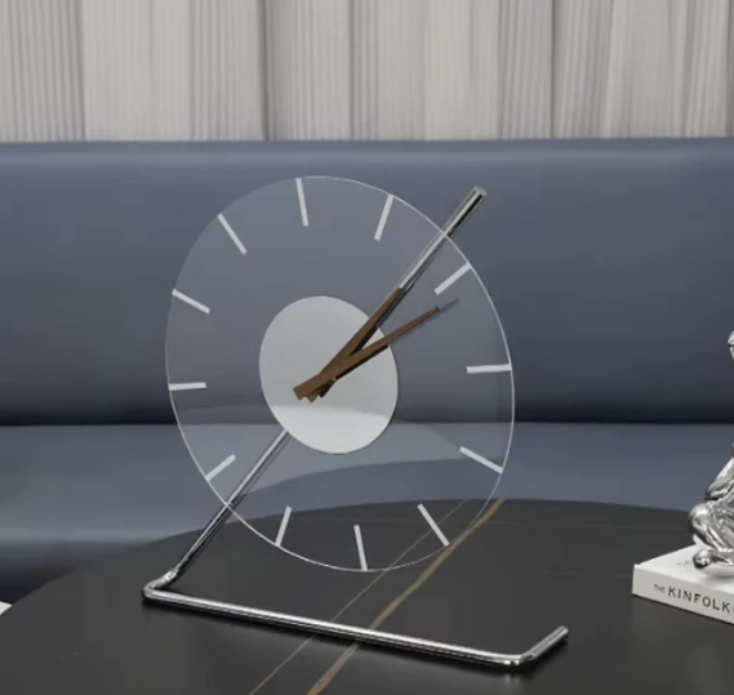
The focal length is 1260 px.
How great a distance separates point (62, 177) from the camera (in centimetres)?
212

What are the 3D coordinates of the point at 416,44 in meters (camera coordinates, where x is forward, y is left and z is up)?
(2.28, -0.09, 0.55)

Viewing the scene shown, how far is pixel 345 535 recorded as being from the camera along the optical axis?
3.52ft

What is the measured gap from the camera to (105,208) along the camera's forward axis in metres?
2.12

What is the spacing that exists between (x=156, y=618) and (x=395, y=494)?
222 millimetres

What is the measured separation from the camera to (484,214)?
211 centimetres

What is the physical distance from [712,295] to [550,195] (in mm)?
319

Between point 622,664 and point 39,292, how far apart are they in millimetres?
1440

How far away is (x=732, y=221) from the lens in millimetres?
2109

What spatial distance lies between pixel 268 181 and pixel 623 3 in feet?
2.31

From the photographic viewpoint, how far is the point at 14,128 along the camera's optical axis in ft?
7.58

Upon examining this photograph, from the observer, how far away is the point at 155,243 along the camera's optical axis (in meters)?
2.11

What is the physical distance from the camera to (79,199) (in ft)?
6.96

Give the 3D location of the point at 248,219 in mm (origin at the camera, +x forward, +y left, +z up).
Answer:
(1047, 99, 106)

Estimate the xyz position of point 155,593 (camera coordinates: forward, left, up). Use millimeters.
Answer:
(1077, 180, -210)

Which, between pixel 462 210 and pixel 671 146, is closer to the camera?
pixel 462 210

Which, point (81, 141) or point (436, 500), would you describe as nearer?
point (436, 500)

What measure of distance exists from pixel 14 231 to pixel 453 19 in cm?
85

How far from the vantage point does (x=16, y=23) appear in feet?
7.45

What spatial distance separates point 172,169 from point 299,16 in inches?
15.3
